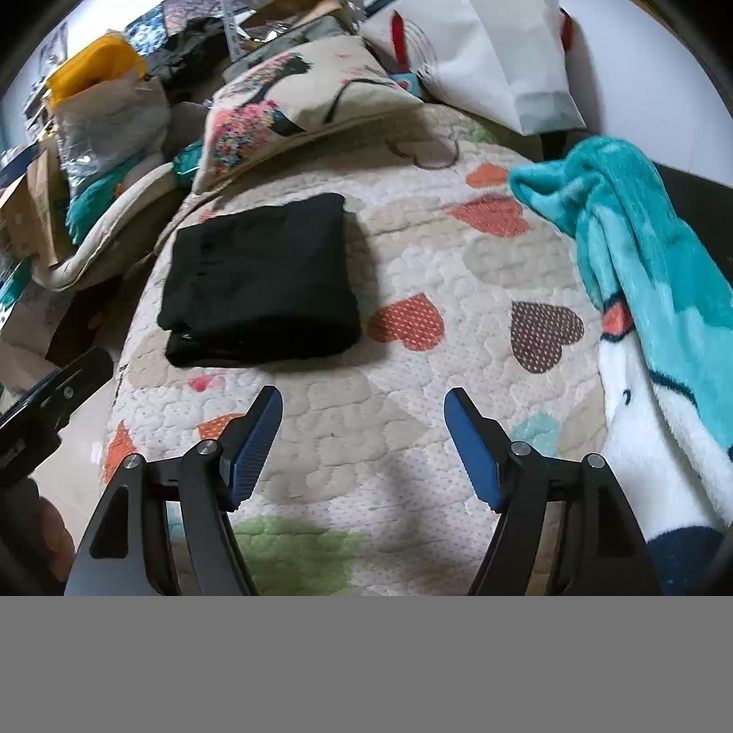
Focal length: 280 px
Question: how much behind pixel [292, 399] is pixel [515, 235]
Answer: 63 mm

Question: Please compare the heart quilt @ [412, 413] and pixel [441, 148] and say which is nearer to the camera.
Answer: the heart quilt @ [412, 413]

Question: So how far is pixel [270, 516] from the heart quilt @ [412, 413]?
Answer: 125 mm

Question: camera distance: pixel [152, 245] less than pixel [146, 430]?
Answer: no

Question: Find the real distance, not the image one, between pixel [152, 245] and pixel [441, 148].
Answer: 610 mm

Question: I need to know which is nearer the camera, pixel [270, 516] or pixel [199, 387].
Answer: pixel [270, 516]

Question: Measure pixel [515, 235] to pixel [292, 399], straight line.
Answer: 277 mm

